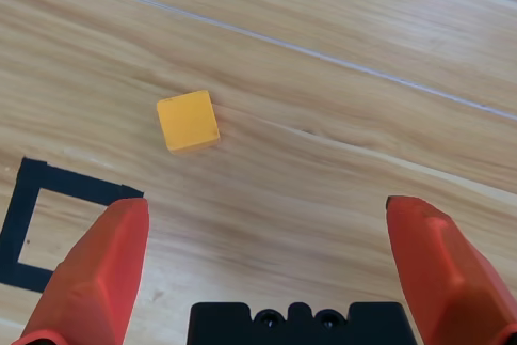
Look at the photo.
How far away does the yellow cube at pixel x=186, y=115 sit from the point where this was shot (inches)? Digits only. 12.2
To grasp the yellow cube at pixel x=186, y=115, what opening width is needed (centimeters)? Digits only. 3.9
